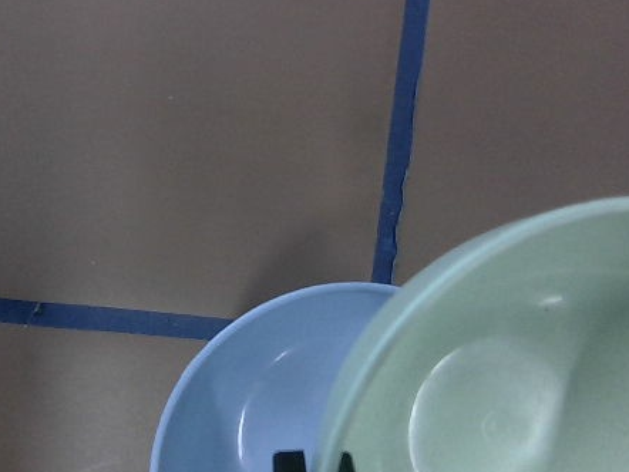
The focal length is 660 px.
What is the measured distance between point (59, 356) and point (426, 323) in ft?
0.552

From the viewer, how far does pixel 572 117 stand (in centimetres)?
28.3

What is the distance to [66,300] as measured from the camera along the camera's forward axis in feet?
0.864

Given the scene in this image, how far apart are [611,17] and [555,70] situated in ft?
0.103

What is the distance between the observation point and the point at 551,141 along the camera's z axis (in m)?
0.283

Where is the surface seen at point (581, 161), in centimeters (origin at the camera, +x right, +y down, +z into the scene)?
(11.0, -3.1, 28.4)

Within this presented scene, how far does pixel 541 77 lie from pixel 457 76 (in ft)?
0.114

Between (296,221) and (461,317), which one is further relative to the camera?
(296,221)

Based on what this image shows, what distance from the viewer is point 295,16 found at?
270 mm

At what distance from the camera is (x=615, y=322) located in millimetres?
176

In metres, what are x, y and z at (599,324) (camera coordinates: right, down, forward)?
(0.072, 0.023, 0.174)

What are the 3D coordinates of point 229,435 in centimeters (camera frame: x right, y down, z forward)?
(-3.3, 7.8, 25.3)

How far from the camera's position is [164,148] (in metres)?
0.266

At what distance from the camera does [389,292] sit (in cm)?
22.2

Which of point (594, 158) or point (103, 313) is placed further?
point (594, 158)

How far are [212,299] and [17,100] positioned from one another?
0.112m

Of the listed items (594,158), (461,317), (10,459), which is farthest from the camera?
(594,158)

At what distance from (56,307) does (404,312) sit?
16.7cm

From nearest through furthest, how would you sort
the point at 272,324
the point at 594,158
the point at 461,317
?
the point at 461,317 < the point at 272,324 < the point at 594,158

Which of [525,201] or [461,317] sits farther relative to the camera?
[525,201]

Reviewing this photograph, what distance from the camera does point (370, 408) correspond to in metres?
0.170

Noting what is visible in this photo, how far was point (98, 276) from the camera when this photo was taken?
264 millimetres
